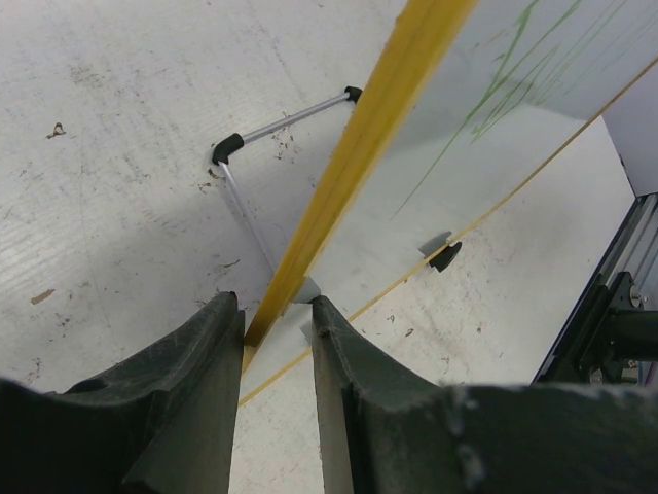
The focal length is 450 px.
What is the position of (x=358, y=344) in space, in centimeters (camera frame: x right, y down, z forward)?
(0.6, 2.2, 9.9)

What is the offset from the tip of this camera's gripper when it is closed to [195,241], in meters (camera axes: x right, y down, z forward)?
(-0.067, -0.022, 0.130)

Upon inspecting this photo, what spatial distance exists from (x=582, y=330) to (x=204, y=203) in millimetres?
489

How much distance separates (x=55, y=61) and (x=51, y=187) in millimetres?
74

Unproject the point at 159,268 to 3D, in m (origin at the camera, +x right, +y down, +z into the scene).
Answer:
(-0.103, 0.013, 0.262)

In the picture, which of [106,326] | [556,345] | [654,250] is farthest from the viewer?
[654,250]

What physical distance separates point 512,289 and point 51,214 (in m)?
0.440

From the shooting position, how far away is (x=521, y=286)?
19.85 inches

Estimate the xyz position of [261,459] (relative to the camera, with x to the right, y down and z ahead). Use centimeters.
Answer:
(-4.5, 14.0, 28.9)

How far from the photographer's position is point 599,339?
56.8 cm

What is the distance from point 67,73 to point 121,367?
0.230 meters

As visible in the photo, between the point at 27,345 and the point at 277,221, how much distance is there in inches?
6.74

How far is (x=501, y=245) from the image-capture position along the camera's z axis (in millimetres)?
489

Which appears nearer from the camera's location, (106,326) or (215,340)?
(215,340)

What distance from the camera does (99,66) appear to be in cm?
25.3

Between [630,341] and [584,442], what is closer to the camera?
[584,442]

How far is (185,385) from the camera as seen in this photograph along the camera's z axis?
0.073m

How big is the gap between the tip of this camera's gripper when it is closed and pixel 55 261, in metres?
0.152

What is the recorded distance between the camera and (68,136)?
0.239 m

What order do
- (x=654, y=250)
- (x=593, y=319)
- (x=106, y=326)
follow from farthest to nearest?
(x=654, y=250), (x=593, y=319), (x=106, y=326)

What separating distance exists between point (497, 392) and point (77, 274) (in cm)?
25.0

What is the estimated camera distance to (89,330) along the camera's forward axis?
234 millimetres

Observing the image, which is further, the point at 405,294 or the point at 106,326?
the point at 405,294

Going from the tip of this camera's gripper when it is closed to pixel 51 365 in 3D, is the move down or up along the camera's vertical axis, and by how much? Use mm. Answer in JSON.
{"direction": "down", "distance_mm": 44}

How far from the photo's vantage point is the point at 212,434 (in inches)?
3.71

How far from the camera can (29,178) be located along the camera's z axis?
22.4 cm

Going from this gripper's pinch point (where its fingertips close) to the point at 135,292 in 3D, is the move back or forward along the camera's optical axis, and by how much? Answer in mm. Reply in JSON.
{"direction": "forward", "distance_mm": 103}
